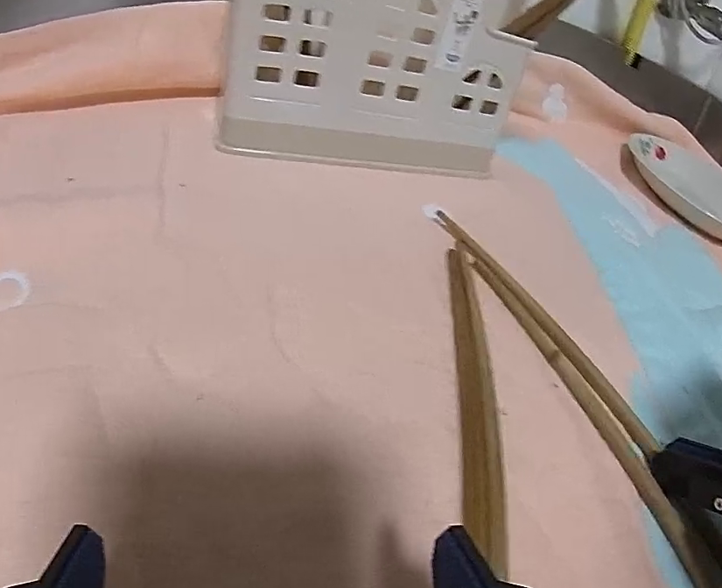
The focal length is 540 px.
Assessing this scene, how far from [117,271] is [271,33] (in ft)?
0.525

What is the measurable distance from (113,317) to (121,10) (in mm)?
273

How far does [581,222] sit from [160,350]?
306 millimetres

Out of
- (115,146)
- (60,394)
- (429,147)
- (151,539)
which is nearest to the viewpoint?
(151,539)

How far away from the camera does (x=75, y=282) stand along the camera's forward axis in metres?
0.200

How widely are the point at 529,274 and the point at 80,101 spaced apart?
1.042 ft

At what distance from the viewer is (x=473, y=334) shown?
0.757 feet

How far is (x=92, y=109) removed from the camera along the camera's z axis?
1.094ft

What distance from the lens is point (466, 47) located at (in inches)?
11.92

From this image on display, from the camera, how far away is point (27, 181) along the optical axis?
24.8 centimetres

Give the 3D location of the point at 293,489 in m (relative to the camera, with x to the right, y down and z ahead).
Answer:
(-0.020, 0.059, 0.156)

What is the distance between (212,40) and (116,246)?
0.218 meters

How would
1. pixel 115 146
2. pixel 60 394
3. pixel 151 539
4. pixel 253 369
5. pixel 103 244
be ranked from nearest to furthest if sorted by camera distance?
pixel 151 539 → pixel 60 394 → pixel 253 369 → pixel 103 244 → pixel 115 146

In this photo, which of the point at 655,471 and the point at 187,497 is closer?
the point at 187,497

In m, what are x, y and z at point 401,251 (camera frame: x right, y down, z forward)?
(0.020, -0.021, 0.271)

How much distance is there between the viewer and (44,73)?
0.320m

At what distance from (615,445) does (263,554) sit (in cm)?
15.3

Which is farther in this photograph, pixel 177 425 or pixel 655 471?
pixel 655 471

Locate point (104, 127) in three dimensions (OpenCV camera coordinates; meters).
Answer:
(-0.160, -0.115, 0.313)

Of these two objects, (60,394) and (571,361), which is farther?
(571,361)

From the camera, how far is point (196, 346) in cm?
19.0

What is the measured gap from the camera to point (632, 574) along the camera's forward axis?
0.528 ft

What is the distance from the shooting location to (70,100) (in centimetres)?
33.0
